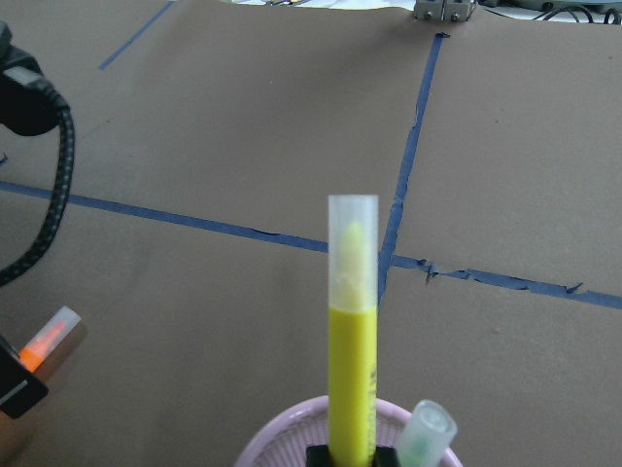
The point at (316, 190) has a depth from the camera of 15.5 inches.
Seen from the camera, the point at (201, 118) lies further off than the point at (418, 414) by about 12.5 inches.
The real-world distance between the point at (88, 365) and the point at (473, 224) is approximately 11.8 inches.
